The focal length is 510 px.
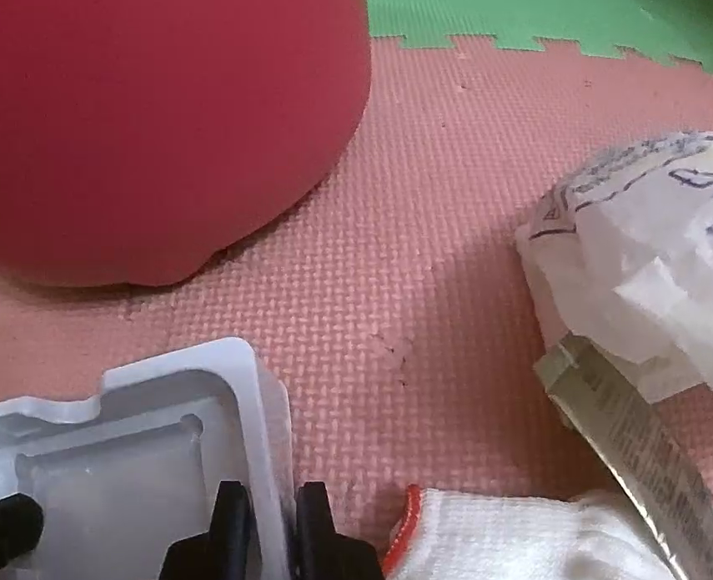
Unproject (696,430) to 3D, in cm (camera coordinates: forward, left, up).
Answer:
(13.5, -11.2, -3.9)

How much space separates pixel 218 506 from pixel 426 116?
201 millimetres

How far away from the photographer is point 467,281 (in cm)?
17.5

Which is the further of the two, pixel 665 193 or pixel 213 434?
pixel 213 434

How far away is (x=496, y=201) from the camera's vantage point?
19.9cm

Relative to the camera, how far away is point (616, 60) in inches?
10.80

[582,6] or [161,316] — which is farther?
[582,6]

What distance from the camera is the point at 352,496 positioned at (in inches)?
5.27

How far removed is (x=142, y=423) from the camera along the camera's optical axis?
134mm

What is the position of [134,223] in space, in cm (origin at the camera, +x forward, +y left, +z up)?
(14.4, 6.6, 2.2)

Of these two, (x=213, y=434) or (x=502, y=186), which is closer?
(x=213, y=434)

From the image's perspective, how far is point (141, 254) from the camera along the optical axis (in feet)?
0.512

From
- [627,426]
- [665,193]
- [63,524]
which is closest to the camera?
[665,193]

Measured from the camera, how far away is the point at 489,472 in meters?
0.135

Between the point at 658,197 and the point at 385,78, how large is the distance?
0.212m

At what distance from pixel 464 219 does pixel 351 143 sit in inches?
2.67

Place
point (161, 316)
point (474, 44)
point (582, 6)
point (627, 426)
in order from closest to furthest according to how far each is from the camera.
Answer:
point (627, 426)
point (161, 316)
point (474, 44)
point (582, 6)

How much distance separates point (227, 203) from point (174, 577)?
11.2 centimetres

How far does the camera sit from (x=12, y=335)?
18.1 centimetres

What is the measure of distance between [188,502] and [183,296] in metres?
0.081

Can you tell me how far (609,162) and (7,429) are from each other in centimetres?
18.7

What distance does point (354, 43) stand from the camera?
0.164 metres

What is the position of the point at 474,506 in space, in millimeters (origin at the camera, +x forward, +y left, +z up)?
(108, -28, -48)
